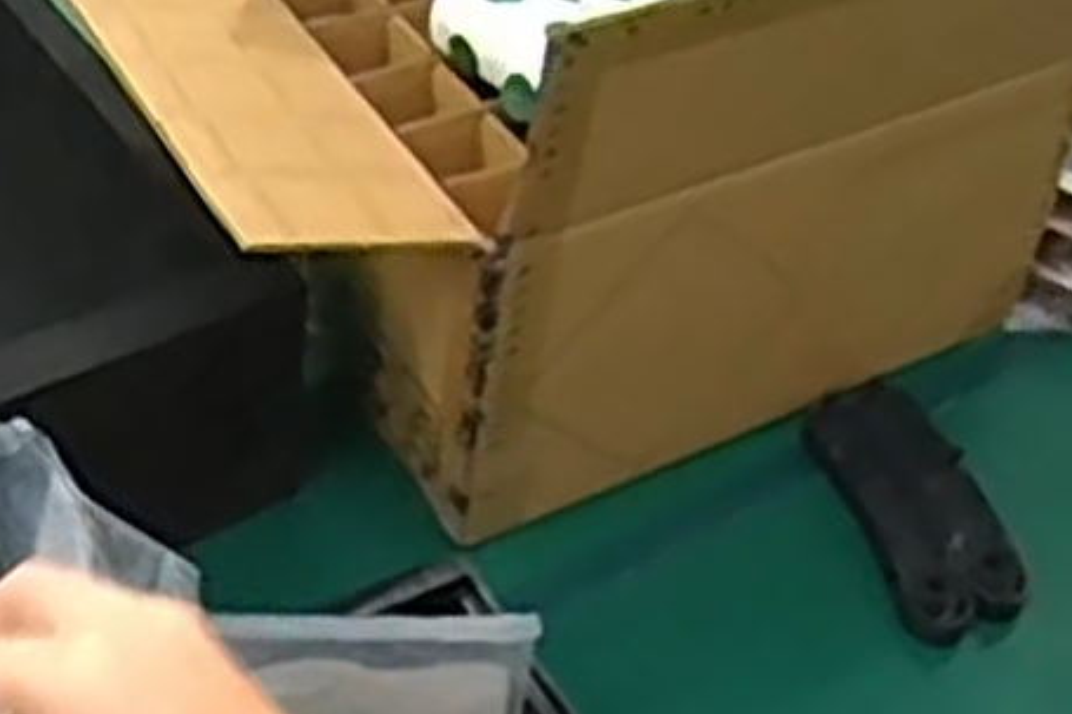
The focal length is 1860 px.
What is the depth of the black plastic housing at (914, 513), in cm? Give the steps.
Opposite edges: (852, 388), (979, 625)
Physical size ≈ 11.2 cm
Size in pixels = sqrt((979 - 852)^2 + (625 - 388)^2) = 269 px
Distance = focal length * physical size / size in pixels = 1860 * 11.2 / 269 = 77.4 cm
